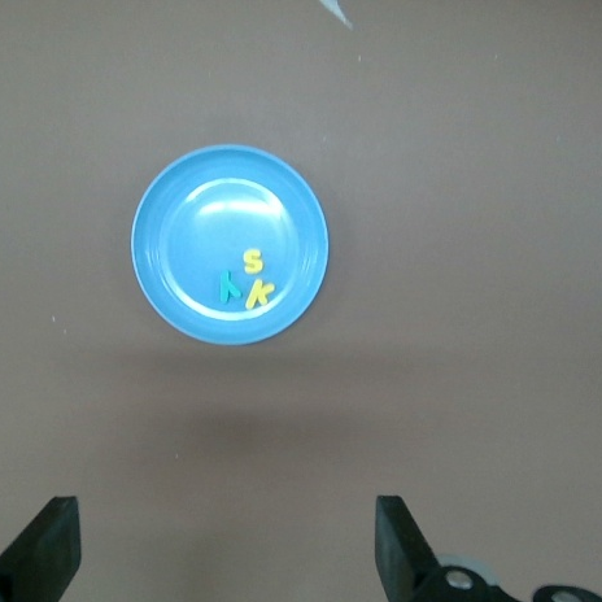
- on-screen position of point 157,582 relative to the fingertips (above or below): below
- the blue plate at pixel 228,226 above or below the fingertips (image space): above
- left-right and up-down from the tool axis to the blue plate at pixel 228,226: left by 2 cm, up by 12 cm
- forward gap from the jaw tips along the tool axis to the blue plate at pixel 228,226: 37 cm
